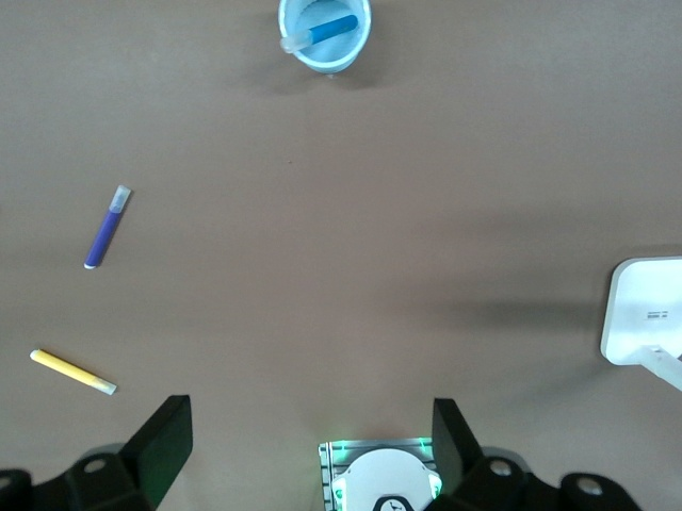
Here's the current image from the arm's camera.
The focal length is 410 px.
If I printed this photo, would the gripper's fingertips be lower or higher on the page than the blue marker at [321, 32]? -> lower
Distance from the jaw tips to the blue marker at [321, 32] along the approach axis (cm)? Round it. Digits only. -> 30
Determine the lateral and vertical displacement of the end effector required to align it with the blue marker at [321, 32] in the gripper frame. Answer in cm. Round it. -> 1 to the left and 27 up
